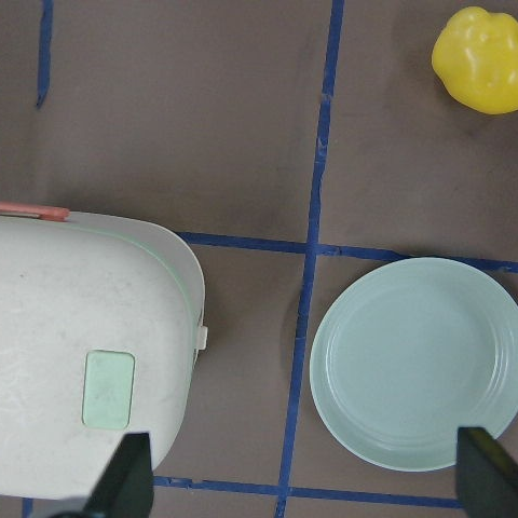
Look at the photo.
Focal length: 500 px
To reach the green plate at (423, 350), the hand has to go right.
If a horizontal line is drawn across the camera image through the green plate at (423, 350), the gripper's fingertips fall below it.
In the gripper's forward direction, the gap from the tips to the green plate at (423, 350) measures 30.0 centimetres.
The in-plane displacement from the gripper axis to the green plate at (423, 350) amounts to 13.6 centimetres to the right and 5.5 centimetres down.
